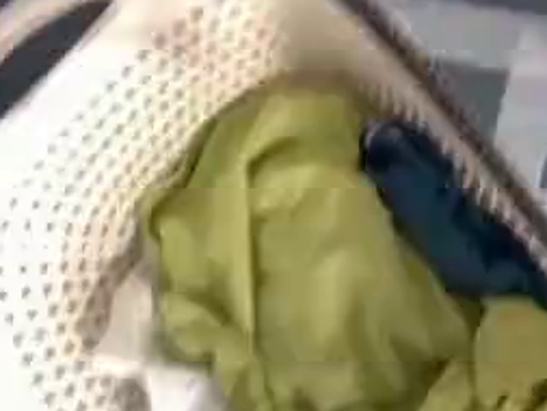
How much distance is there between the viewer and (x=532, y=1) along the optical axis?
0.61 meters

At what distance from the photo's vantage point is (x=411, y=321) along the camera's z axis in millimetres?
506

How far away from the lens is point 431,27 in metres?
0.64

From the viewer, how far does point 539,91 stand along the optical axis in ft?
1.98

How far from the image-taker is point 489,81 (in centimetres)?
62.1

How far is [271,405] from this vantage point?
0.52 metres

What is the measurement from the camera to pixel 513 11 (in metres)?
0.62

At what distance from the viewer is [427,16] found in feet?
2.12
